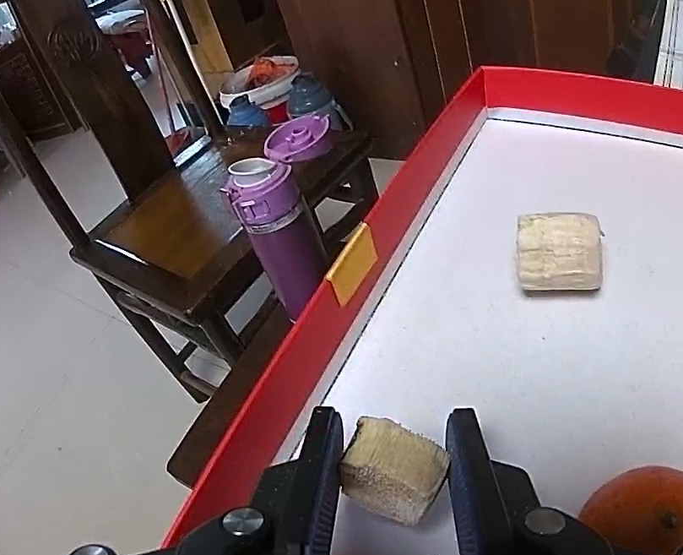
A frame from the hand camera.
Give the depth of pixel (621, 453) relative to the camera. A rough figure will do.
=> Pixel (621, 453) sits about 5 inches away.
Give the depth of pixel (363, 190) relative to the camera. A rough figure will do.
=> Pixel (363, 190) sits about 35 inches away.
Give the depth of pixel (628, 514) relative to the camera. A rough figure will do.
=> Pixel (628, 514) sits about 3 inches away.
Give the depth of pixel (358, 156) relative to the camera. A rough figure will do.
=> Pixel (358, 156) sits about 32 inches away.
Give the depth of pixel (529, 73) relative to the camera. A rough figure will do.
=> Pixel (529, 73) sits about 9 inches away.
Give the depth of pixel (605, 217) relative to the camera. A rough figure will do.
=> Pixel (605, 217) sits about 7 inches away.
